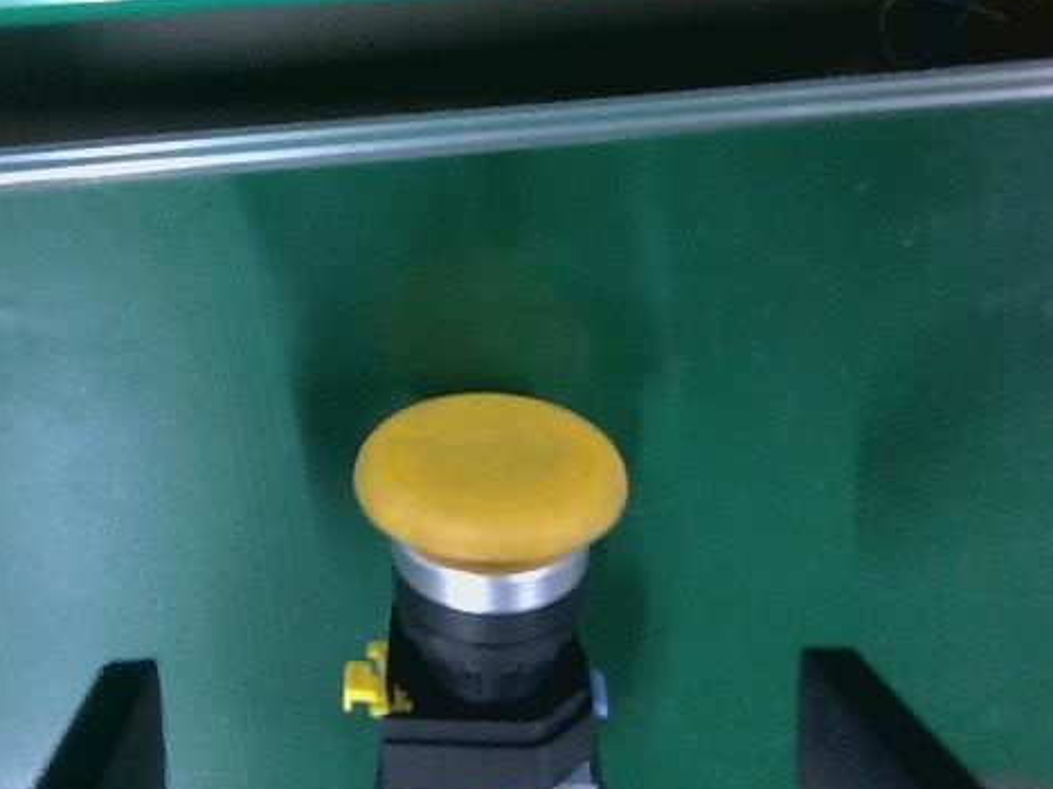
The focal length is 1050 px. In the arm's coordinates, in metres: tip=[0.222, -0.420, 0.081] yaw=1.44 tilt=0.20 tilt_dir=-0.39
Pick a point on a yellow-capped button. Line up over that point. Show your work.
Yellow-capped button: pixel (489, 482)
Spot straight below the gripper: (473, 677)
Offset right in the image ≈ 0.003 m
Offset up in the image ≈ 0.033 m
Image right, in the arm's axes = (cos(yaw), sin(yaw)) = (cos(1.44), sin(1.44)) = (0.130, 0.991)
Image up, in the arm's axes = (-sin(yaw), cos(yaw)) = (-0.991, 0.130)
Move = offset right × image right + offset up × image up = 0.003 × (0.130, 0.991) + 0.033 × (-0.991, 0.130) = (-0.032, 0.007) m
Target = tip + move = (0.222, -0.420) + (-0.032, 0.007) = (0.190, -0.413) m
Distance to move = √((-0.032)² + 0.007²) = 0.033 m
Lined up to begin with (within 0.02 m)? 0.033 ≥ 0.02, so no
